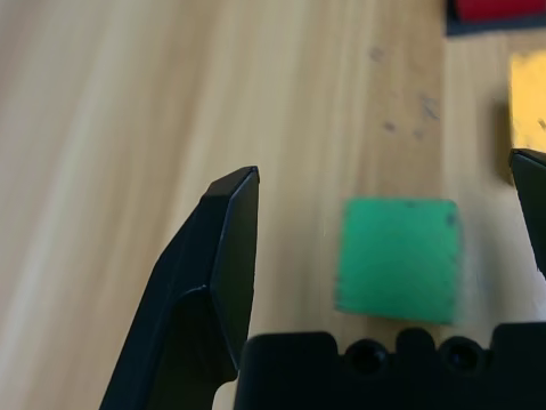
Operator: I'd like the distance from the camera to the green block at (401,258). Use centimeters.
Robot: 15.0 centimeters
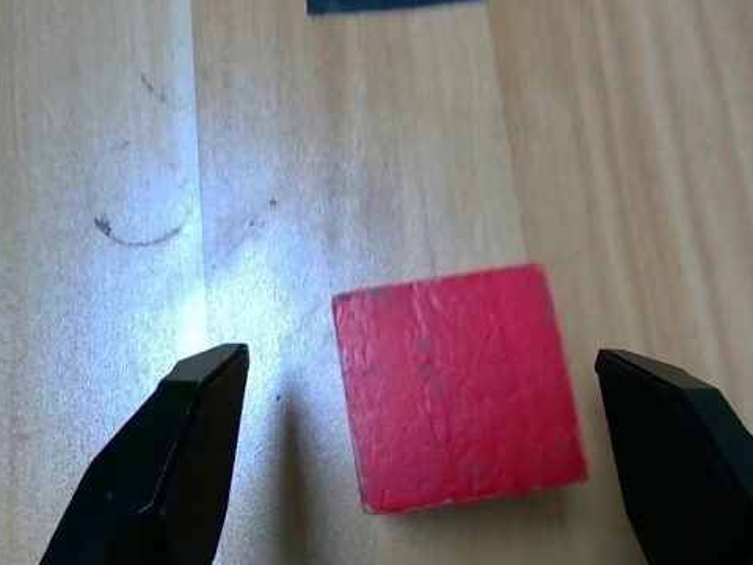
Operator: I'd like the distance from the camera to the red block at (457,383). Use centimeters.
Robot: 10.7 centimeters
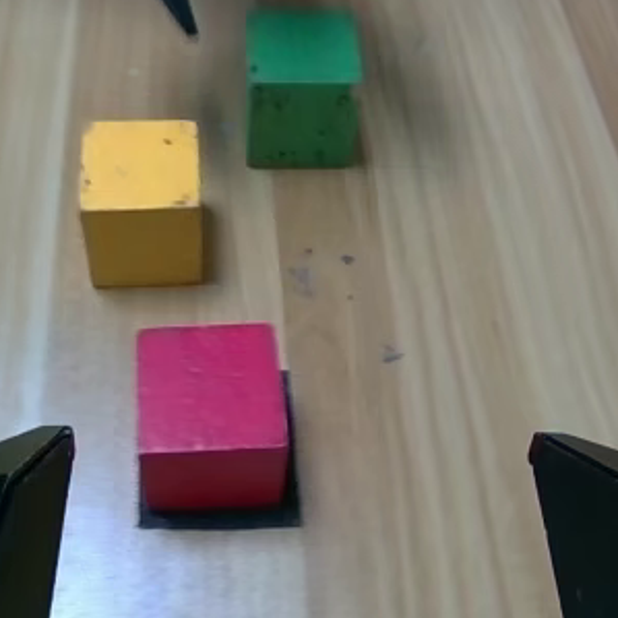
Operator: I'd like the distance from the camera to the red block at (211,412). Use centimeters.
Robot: 21.9 centimeters
